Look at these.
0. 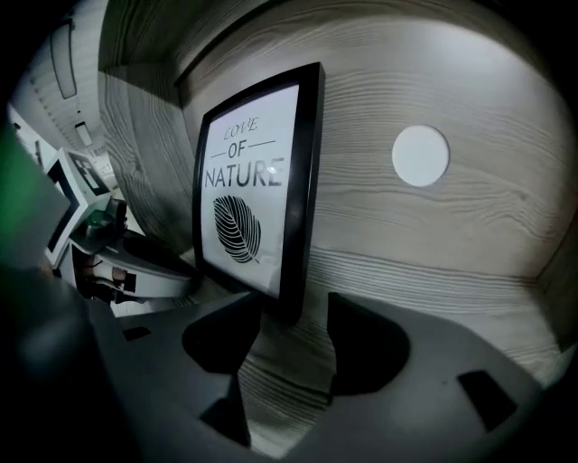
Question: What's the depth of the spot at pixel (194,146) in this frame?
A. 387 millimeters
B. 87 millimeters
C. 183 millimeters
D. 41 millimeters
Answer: C. 183 millimeters

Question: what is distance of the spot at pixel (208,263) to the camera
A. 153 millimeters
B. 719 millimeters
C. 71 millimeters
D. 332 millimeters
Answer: A. 153 millimeters

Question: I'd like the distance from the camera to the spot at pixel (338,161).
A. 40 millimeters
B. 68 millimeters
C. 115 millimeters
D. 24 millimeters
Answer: C. 115 millimeters

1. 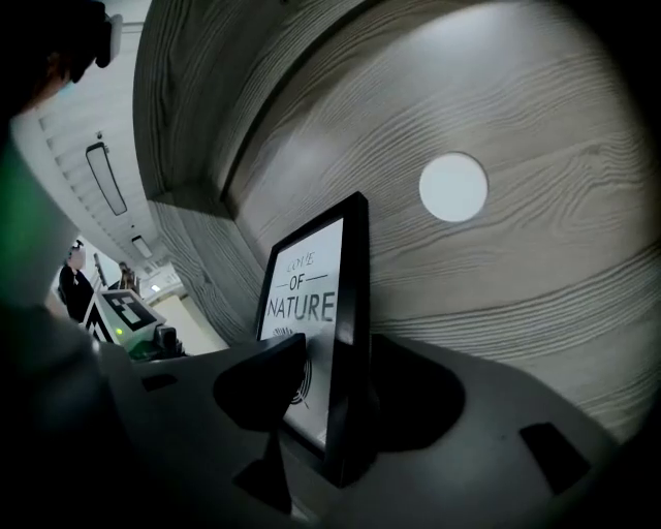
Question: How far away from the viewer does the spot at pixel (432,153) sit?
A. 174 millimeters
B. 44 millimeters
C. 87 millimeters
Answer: C. 87 millimeters

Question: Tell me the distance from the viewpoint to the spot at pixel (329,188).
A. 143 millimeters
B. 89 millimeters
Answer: A. 143 millimeters

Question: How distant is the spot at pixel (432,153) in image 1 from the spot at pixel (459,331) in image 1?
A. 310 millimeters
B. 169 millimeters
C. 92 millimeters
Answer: B. 169 millimeters

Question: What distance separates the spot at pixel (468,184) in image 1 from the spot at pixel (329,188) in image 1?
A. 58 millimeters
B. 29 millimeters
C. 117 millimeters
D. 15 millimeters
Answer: C. 117 millimeters

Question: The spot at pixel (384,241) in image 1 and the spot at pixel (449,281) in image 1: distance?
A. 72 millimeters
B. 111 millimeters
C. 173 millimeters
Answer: A. 72 millimeters

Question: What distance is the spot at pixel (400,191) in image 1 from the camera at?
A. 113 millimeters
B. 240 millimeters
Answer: A. 113 millimeters

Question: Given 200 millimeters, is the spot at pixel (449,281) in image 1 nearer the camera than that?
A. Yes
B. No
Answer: A. Yes

